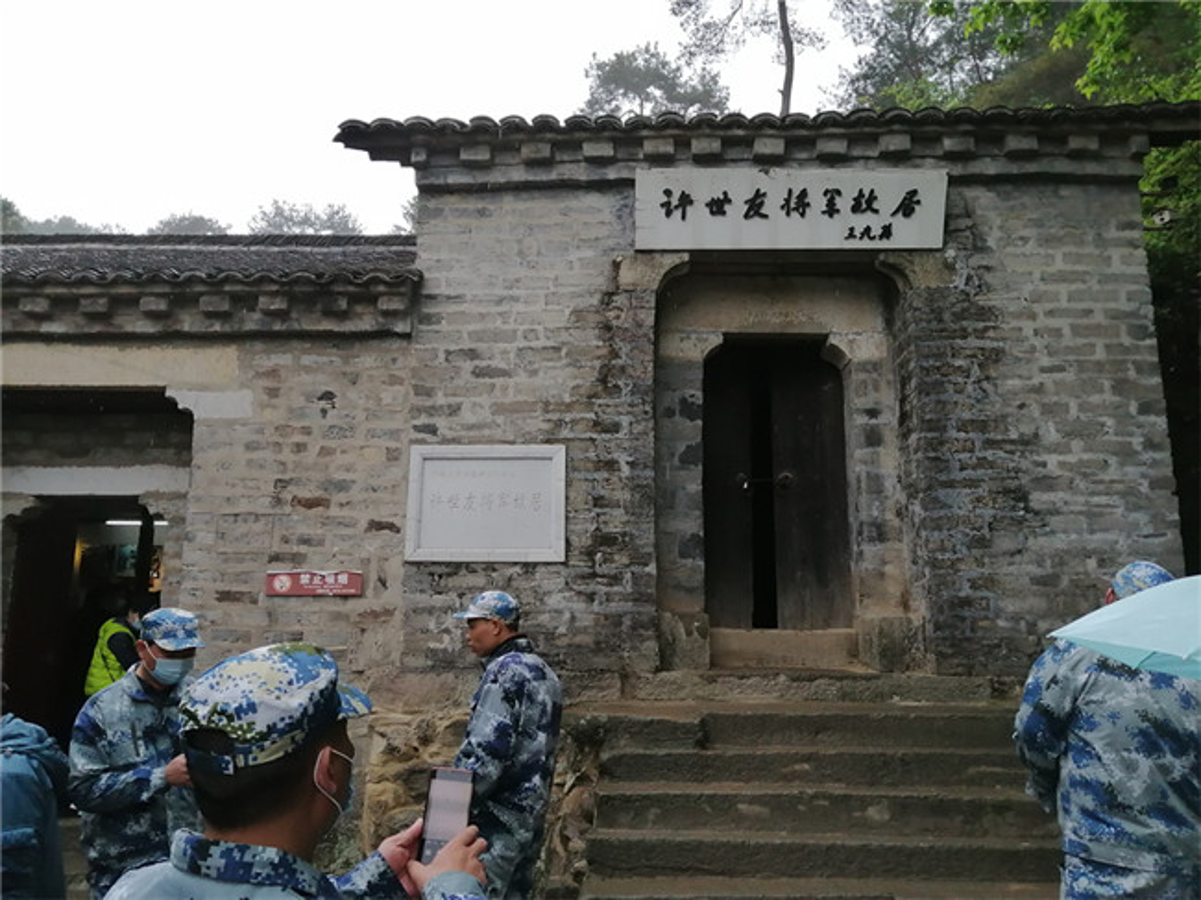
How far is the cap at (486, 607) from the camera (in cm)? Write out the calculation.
Opposite edges: (454, 614), (519, 618)
Actual size across the line of sight ≈ 25.8 cm
Apparent size = √((519 − 454)² + (618 − 614)²) = 65 px
Focal length ≈ 900 px
Distance from the camera = focal length × actual size / apparent size = 900 × 25.8 / 65 = 357.2 cm
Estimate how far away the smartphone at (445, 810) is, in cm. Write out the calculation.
Opposite edges: (444, 766), (429, 863)
Actual size across the line of sight ≈ 16.3 cm
Apparent size = √((444 − 429)² + (863 − 766)²) = 98 px
Distance from the camera = focal length × actual size / apparent size = 900 × 16.3 / 98 = 149.7 cm
